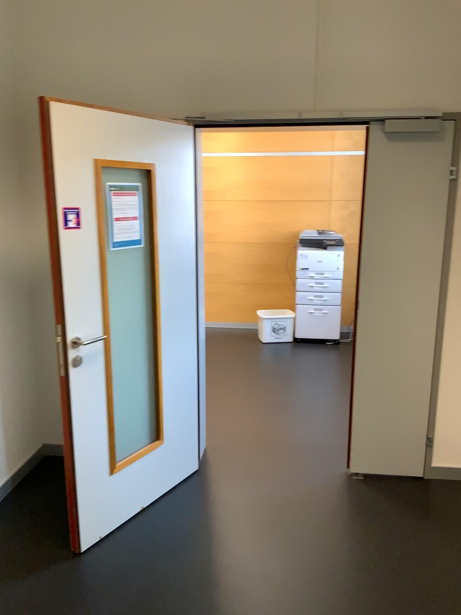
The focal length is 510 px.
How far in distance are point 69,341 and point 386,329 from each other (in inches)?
67.3

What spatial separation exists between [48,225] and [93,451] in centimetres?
105

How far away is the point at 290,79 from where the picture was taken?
2.68 m

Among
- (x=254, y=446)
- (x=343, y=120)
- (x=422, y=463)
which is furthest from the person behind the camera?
(x=254, y=446)

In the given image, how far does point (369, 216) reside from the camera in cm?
276

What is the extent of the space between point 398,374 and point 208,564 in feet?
4.73

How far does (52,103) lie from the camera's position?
6.62ft

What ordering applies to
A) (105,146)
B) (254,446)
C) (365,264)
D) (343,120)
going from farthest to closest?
1. (254,446)
2. (365,264)
3. (343,120)
4. (105,146)

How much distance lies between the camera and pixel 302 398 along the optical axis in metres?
4.20

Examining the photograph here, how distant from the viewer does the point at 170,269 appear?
2.73m

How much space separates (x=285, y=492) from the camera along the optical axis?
2869 mm

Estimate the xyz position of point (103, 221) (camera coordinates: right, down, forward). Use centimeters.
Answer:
(-56, -35, 226)

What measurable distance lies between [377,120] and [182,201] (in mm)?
1096

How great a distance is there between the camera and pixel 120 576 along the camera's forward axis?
2.23 m

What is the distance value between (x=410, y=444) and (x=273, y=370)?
2.03 meters

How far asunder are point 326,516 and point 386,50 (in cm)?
240

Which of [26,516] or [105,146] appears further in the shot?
[26,516]

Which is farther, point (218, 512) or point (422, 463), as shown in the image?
point (422, 463)

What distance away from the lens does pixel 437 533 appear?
2508 mm

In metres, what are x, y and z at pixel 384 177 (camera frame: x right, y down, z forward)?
(0.82, -0.65, 2.71)

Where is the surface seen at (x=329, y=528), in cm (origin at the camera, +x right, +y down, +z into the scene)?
(49, 113, 255)

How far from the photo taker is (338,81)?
266 centimetres

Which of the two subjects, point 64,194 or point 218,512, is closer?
point 64,194
